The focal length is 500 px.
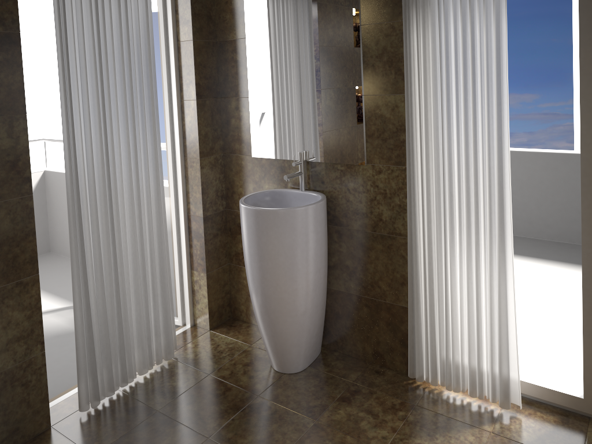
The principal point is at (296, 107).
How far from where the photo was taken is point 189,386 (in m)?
2.53

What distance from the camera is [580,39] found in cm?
207

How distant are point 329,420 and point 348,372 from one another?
37cm

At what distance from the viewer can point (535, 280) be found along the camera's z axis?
144 inches

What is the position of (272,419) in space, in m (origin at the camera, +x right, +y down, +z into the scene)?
(-0.11, 1.41, 2.25)

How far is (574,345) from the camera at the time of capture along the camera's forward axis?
2.79 meters

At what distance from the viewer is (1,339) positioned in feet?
6.89

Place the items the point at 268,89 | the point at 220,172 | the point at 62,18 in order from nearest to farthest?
the point at 62,18 < the point at 268,89 < the point at 220,172

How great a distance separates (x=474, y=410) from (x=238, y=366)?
1197 millimetres

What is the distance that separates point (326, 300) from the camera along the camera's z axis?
280 cm

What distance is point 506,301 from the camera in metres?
2.18

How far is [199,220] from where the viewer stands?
10.1 ft

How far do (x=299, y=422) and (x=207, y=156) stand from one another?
4.92ft

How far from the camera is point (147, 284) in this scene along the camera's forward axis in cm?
267

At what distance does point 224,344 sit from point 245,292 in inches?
13.2

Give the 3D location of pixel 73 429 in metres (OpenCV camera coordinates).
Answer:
(-1.00, 1.45, 2.25)

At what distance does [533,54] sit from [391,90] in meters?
15.7

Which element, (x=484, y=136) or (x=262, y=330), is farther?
(x=262, y=330)

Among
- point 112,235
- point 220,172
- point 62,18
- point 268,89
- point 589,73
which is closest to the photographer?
point 589,73

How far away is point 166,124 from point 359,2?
141cm

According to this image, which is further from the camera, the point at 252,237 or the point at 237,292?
the point at 237,292

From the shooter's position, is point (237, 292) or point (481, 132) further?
point (237, 292)

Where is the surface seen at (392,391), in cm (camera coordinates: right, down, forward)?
(47, 137, 242)
